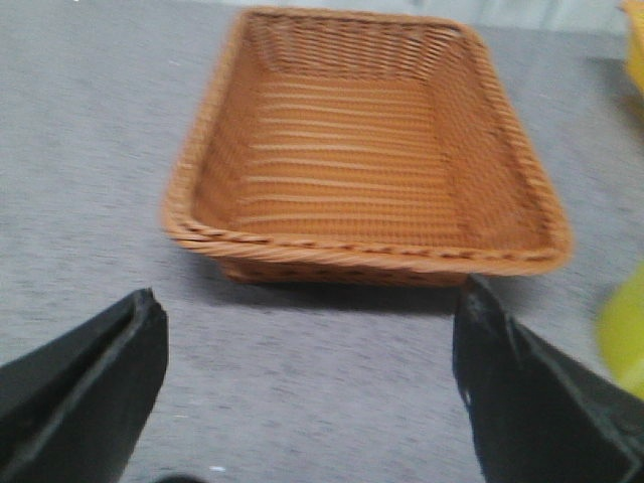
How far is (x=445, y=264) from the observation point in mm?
268

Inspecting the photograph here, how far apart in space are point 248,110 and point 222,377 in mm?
249

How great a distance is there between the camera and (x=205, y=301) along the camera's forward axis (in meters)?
0.315

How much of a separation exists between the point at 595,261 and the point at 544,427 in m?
0.339

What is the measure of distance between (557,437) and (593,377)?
0.035 feet

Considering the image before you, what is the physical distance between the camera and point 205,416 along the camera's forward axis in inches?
10.30

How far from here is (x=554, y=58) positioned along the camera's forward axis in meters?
0.638

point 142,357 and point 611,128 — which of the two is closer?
point 142,357

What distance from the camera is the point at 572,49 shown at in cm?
66.5

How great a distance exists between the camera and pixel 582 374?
0.253 ft

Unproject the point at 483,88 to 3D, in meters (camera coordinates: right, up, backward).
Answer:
(0.137, 0.112, -0.425)

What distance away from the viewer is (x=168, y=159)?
0.417m

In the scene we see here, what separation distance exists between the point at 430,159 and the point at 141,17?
41.7 cm

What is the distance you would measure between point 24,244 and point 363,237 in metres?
0.232

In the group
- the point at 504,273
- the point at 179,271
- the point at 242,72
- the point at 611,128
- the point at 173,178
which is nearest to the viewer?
the point at 504,273

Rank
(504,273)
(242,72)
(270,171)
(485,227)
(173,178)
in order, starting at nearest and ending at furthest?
(504,273) → (173,178) → (485,227) → (270,171) → (242,72)

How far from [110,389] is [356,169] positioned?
345 mm

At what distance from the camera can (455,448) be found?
0.261 metres

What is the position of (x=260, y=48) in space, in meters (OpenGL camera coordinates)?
(-0.064, 0.174, -0.506)

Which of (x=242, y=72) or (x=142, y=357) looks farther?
(x=242, y=72)

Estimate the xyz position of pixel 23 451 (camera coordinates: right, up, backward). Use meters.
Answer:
(-0.038, -0.030, -0.063)

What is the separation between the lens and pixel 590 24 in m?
0.711

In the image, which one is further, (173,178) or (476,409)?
(173,178)
